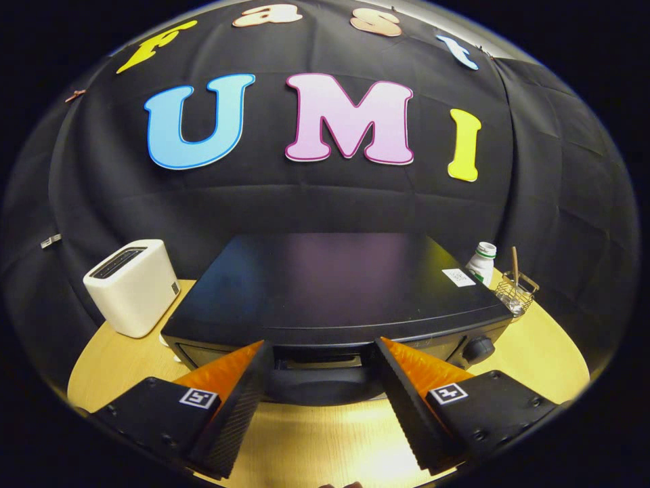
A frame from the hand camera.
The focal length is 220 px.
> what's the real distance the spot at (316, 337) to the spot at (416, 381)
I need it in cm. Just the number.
8.6
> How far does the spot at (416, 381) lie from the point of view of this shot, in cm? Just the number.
7.9
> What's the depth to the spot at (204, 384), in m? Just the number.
0.073
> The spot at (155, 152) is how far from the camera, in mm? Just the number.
437
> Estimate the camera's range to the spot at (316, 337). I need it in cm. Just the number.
15.0
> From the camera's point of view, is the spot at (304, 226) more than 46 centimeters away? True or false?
true
